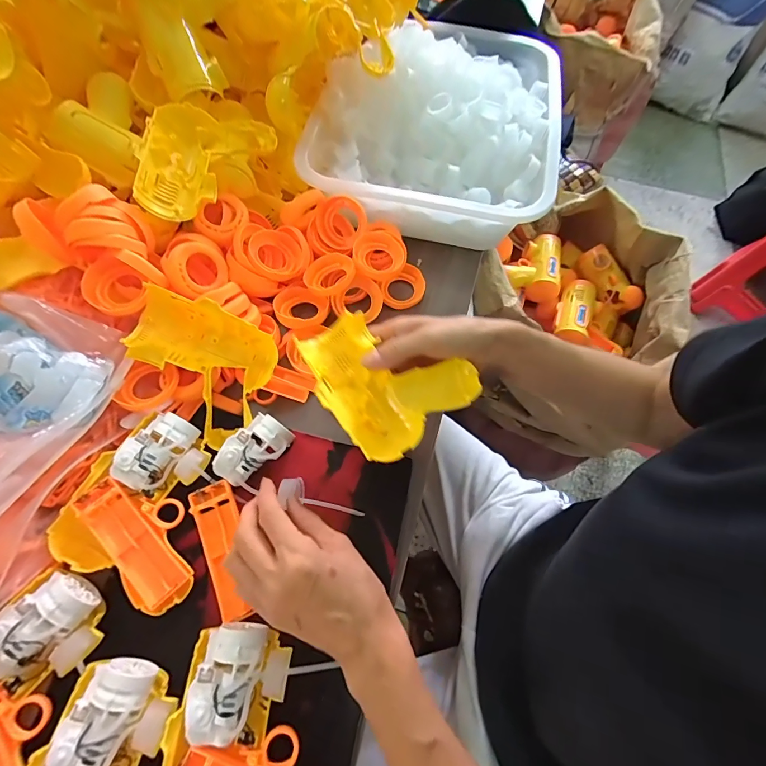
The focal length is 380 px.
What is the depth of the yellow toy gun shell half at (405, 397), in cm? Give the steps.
Opposite edges: (329, 328), (419, 442)
Physical size: about 13.0 cm
Size in pixels = sqrt((419 - 329)^2 + (442 - 328)^2) = 145 px
Distance from the camera = focal length * physical size / size in pixels = 380 * 13.0 / 145 = 34.1 cm
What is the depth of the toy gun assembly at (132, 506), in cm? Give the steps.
Opposite edges: (176, 415), (77, 573)
Physical size: about 15.8 cm
Size in pixels = sqrt((176 - 77)^2 + (573 - 415)^2) = 186 px
Distance from the camera = focal length * physical size / size in pixels = 380 * 15.8 / 186 = 32.3 cm
